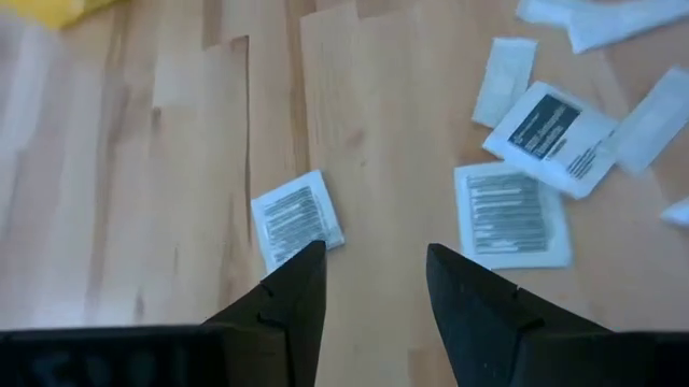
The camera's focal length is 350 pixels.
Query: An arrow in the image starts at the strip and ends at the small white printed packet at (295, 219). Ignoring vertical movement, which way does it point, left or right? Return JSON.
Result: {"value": "left"}
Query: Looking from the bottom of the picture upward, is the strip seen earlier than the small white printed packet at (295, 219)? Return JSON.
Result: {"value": "no"}
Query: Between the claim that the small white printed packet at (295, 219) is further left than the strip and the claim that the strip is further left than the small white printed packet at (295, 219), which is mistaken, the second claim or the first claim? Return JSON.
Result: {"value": "the second claim"}
